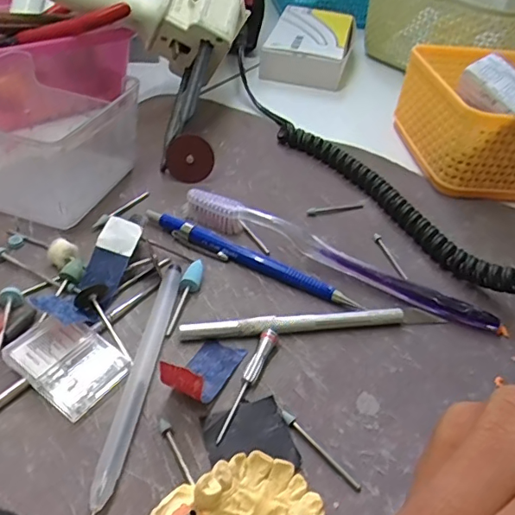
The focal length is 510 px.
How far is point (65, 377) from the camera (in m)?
0.217
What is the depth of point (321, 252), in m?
0.282
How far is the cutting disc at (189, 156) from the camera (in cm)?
34.1
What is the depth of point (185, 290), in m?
0.258
